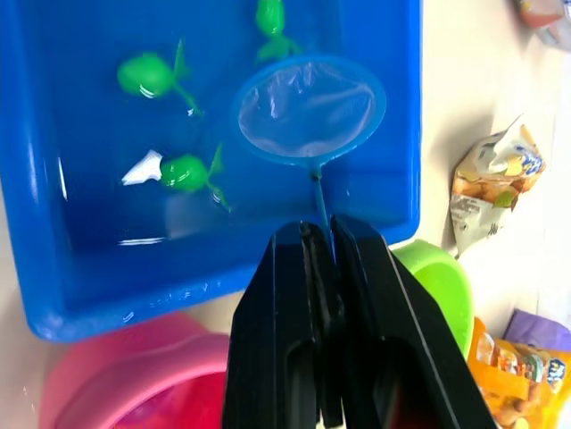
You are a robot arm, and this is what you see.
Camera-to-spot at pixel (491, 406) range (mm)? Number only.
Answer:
401
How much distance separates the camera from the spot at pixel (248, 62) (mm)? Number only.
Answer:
199
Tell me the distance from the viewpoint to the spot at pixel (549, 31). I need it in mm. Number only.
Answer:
434
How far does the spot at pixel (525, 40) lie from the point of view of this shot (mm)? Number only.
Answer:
448
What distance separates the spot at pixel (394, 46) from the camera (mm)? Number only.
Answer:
206
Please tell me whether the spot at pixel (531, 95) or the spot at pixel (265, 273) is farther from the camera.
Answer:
spot at pixel (531, 95)
